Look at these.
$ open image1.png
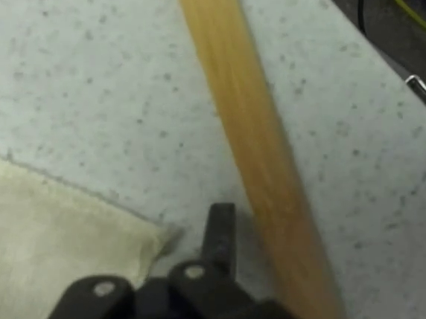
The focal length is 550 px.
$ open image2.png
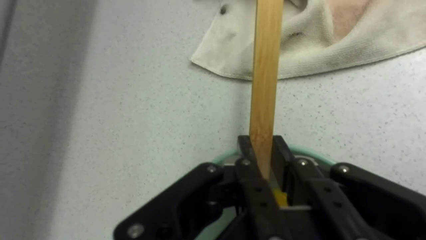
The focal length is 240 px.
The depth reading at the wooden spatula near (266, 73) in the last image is 15.6 cm.
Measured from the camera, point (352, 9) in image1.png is 90.1 cm away.
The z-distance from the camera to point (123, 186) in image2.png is 35.3 cm.
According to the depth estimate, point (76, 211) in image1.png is 16.9 cm from the camera.
